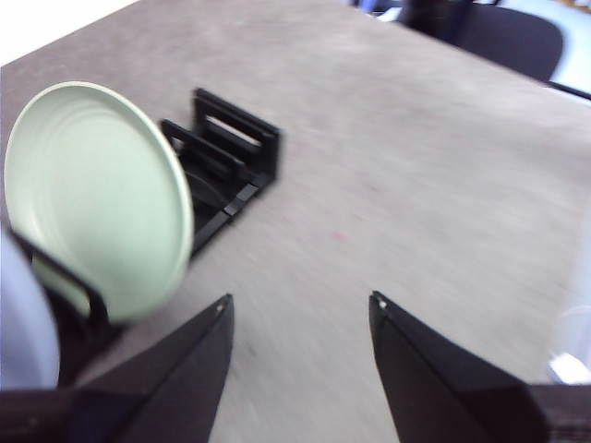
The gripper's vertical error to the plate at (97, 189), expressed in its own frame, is 2.5 centimeters down.
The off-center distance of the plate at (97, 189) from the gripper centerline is 17.0 centimeters to the left.
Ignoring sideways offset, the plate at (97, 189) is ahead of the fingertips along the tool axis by 22.3 centimeters.
